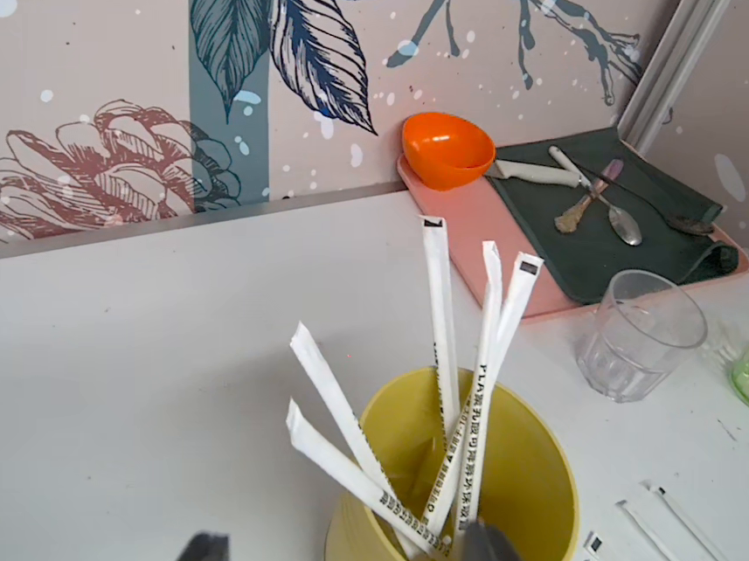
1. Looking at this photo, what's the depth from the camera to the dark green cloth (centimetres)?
67.6 cm
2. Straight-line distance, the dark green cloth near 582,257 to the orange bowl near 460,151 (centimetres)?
18.6 cm
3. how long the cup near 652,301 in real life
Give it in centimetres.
11.3 cm
